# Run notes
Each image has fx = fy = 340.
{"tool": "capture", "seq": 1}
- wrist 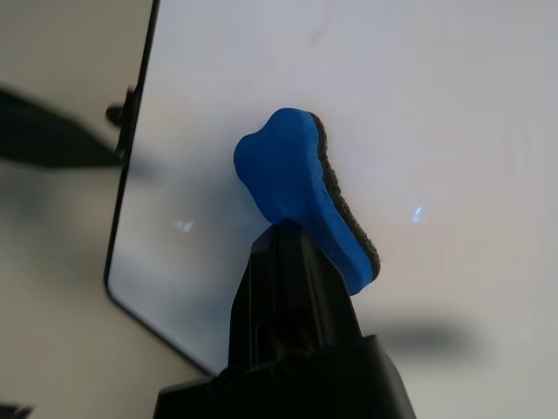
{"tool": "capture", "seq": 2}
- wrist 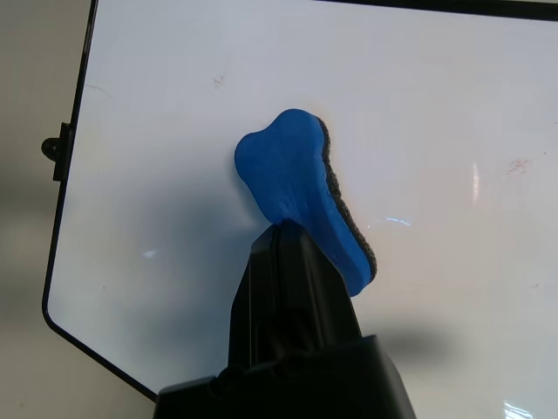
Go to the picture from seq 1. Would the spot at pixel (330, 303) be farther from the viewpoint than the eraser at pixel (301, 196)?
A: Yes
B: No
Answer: B
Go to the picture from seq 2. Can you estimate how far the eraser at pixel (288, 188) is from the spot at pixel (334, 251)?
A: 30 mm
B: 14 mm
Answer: A
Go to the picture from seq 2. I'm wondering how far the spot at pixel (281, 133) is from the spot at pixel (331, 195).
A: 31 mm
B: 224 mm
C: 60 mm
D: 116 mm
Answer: A
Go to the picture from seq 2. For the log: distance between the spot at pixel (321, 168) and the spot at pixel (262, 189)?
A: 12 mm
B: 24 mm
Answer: B
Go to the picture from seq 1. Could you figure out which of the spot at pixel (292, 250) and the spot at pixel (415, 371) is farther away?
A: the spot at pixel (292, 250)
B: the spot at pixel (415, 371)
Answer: B
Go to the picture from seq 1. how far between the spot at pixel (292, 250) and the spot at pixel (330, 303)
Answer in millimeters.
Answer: 20 mm
